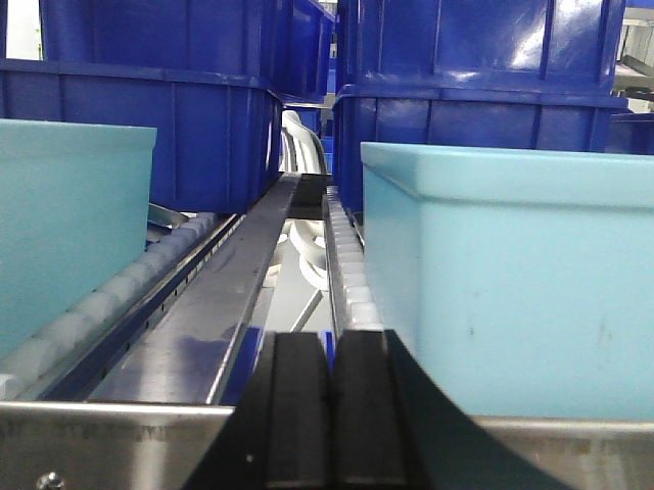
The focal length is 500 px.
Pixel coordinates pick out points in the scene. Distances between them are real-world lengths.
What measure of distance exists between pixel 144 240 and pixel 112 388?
0.877 ft

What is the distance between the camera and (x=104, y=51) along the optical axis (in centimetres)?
64.7

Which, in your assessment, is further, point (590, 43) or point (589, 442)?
point (590, 43)

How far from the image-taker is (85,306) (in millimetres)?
339

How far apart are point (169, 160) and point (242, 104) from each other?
0.112m

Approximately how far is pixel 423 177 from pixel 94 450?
15.7 cm

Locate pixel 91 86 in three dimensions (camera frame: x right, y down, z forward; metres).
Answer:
(-0.273, -0.166, 0.594)

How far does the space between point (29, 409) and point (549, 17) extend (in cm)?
66.9

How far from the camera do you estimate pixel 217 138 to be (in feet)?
2.011

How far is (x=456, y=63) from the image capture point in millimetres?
638

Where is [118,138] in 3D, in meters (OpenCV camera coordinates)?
(-0.157, -0.068, 0.385)

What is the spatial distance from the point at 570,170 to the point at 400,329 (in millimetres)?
112

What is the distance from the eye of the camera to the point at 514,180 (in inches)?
7.87

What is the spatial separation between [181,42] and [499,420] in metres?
0.592

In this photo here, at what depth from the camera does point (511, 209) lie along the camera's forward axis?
206 mm

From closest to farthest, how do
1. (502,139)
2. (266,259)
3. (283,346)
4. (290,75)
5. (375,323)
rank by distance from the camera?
(283,346) → (375,323) → (266,259) → (502,139) → (290,75)

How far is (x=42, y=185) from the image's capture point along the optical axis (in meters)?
0.297

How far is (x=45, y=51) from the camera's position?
0.647 meters

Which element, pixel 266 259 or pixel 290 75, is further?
pixel 290 75

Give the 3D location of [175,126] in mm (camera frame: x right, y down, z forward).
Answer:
(-180, -122, 607)

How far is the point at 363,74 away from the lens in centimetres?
64.0

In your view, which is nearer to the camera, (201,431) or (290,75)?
(201,431)

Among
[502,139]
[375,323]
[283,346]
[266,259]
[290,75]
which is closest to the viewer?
[283,346]
